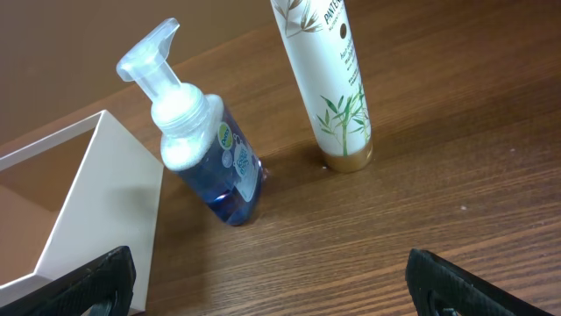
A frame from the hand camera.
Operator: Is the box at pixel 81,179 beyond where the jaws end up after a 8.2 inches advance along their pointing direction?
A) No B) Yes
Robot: A
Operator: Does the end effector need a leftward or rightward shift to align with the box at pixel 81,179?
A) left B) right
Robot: A
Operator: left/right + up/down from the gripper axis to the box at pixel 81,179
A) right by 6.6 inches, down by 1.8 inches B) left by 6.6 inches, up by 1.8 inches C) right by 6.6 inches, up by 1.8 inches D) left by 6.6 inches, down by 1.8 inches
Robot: D
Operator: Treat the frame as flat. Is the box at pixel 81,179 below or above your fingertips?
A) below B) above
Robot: B
